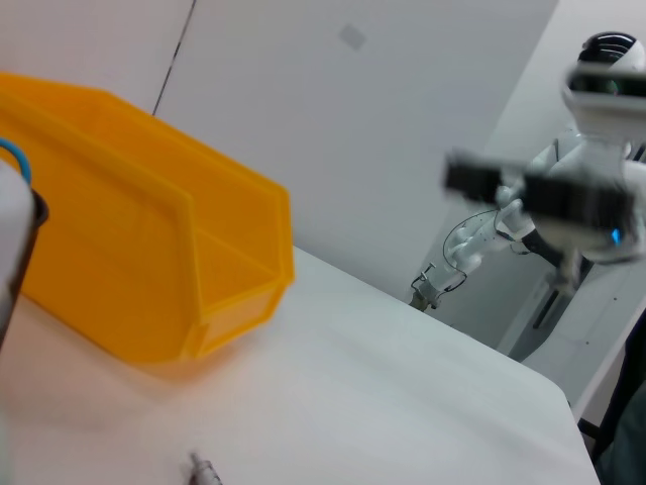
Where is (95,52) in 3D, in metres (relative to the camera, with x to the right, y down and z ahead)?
(-0.220, -0.193, 0.620)

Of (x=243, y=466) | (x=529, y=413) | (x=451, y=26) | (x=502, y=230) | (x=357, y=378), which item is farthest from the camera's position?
(x=502, y=230)

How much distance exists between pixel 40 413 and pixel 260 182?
0.22m

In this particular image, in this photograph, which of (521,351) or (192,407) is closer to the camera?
(192,407)

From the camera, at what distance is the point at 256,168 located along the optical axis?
0.79m

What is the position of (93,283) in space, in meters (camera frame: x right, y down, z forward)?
(-0.134, 0.023, 0.372)

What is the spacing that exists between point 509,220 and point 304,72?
3.815 feet

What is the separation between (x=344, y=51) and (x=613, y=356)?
4.972ft

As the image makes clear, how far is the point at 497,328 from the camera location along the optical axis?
2.20 m

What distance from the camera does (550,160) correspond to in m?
1.87

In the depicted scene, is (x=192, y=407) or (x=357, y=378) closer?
(x=192, y=407)

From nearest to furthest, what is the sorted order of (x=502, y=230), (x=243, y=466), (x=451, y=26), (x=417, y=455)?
1. (x=243, y=466)
2. (x=417, y=455)
3. (x=451, y=26)
4. (x=502, y=230)

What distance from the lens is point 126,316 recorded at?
1.204ft

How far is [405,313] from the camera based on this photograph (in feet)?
2.32

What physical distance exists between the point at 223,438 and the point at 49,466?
100mm

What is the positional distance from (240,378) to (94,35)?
38.4 cm

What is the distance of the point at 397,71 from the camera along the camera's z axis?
74.2cm

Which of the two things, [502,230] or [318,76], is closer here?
[318,76]

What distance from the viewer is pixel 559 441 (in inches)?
22.40

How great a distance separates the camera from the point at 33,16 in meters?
0.51

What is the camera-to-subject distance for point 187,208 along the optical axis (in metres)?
0.33

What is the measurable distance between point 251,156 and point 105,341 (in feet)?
1.47

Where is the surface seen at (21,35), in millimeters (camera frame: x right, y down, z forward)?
(-243, -173, 512)
